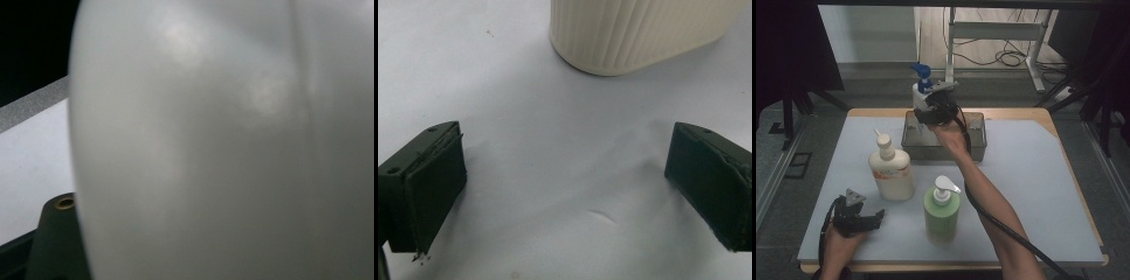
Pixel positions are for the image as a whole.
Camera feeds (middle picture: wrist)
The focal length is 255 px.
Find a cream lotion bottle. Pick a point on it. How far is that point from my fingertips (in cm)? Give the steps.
Where the fingertips would meet: pixel (572, 144), depth ≈ 11.2 cm
Cream lotion bottle: pixel (634, 32), depth ≈ 9.9 cm
Ahead = object depth − fingertip depth = 9.9 − 11.2 = -1.3 cm
Right of the fingertips ≈ 2.3 cm
Down from the fingertips ≈ -4.4 cm
Distance = √(ahead² + right² + down²) = √((-1.3)² + 2.3² + (-4.4)²) = 5.1 cm
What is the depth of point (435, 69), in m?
0.123
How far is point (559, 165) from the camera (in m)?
0.104
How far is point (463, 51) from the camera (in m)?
0.127
